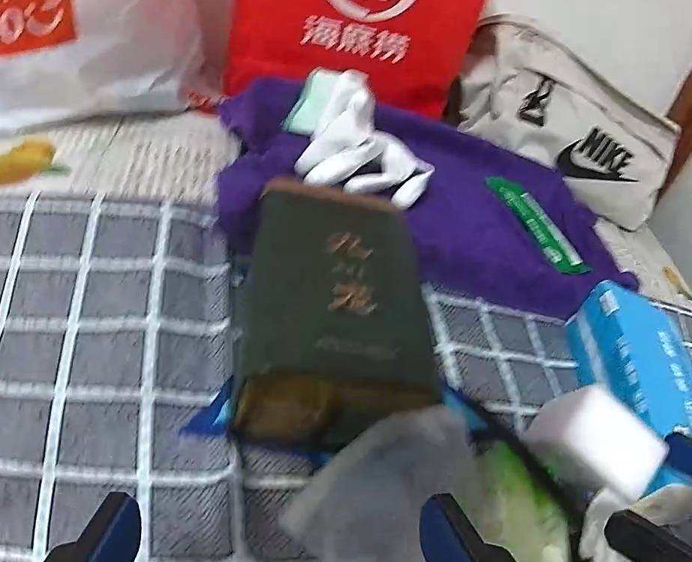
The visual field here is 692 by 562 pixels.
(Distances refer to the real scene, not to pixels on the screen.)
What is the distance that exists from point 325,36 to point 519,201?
242mm

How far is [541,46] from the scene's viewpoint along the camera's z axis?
1.449 feet

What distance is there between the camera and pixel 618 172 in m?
0.49

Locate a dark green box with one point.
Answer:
(333, 301)

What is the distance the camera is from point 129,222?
0.819ft

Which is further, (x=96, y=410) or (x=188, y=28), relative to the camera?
(x=188, y=28)

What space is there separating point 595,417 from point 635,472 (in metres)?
0.03

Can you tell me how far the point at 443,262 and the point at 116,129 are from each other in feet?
0.94

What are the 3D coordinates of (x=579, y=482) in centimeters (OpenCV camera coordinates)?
(11.2, 8.5, 17.9)

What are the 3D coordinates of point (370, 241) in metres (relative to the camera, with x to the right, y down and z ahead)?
(0.012, -0.019, 0.218)

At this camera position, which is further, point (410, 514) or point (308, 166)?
point (308, 166)

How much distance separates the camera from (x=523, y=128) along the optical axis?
466 mm

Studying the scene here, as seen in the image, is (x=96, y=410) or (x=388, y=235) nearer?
(x=96, y=410)

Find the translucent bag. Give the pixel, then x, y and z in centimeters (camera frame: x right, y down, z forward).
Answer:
(377,505), at (1.5, 9.0, 17.2)

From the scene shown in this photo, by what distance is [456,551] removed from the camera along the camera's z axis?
3.30 inches

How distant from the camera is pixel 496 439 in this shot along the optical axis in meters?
0.21

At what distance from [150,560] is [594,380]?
0.962ft

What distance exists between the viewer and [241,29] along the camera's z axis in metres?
0.38

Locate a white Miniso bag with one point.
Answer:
[39,2]

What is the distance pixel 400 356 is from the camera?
17.5cm
